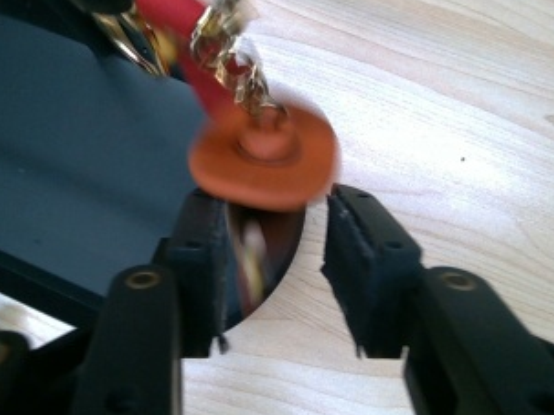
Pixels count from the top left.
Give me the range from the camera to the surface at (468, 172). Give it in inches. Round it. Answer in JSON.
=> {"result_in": 9}
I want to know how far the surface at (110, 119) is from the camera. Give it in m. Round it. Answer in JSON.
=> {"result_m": 0.22}
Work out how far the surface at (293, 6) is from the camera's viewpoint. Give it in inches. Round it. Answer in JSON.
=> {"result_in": 9}
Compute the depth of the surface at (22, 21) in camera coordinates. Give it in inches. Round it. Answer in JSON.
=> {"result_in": 9}
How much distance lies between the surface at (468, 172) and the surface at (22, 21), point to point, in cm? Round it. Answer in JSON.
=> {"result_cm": 28}
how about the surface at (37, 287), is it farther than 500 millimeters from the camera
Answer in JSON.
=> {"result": false}
